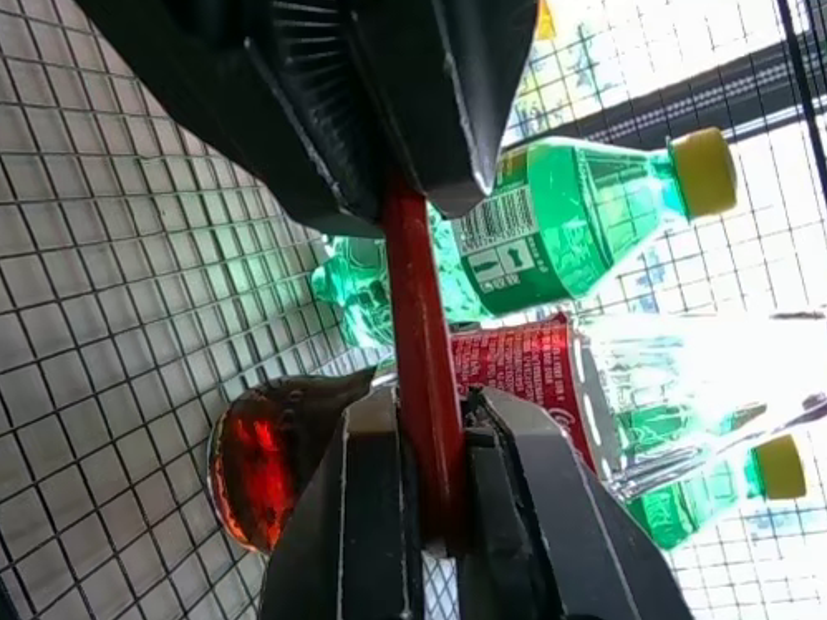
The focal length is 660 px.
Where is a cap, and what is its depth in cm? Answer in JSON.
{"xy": [701, 158], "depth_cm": 21.9}
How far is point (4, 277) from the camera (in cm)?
15.0
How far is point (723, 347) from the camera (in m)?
0.152
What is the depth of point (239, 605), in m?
0.195
